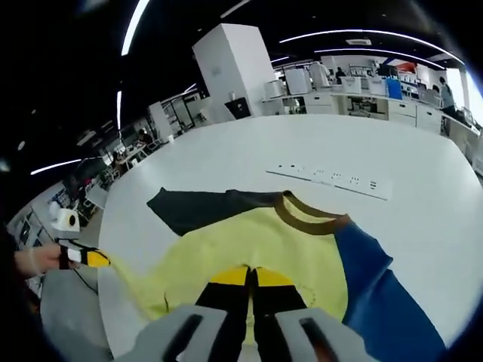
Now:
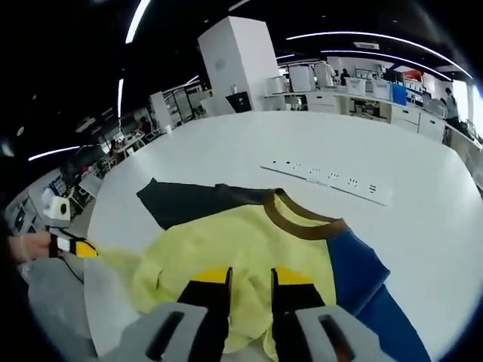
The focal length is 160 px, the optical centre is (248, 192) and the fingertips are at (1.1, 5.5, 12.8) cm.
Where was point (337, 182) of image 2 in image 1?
[340, 181]
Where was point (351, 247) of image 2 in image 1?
[357, 239]
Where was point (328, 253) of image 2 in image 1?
[337, 245]
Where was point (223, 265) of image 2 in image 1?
[240, 265]
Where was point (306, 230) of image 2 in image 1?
[315, 226]
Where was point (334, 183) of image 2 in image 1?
[337, 182]
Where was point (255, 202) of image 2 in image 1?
[266, 204]
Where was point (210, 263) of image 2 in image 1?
[227, 265]
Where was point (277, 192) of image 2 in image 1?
[285, 194]
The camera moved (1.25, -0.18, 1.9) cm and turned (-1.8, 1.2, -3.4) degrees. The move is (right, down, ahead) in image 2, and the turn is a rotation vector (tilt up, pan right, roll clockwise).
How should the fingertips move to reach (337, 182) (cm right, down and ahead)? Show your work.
In image 1: (340, 181)
Lens distortion: too large to triangulate
Depth by eye ~ 27.5 cm
Right of the camera ~ 17.2 cm
Down from the camera ~ -2.1 cm
Offset = (right, down, depth) - fingertips = (17.2, -2.1, 27.5) - (1.1, 5.5, 12.8) = (16.1, -7.6, 14.7) cm
Between the fingers? no
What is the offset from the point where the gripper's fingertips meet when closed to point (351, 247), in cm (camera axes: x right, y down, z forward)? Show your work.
In image 1: (357, 239)
Lens distortion: too large to triangulate
Depth by eye ~ 16.2 cm
Right of the camera ~ 12.8 cm
Down from the camera ~ 6.9 cm
Offset = (right, down, depth) - fingertips = (12.8, 6.9, 16.2) - (1.1, 5.5, 12.8) = (11.7, 1.4, 3.4) cm
Between the fingers? no
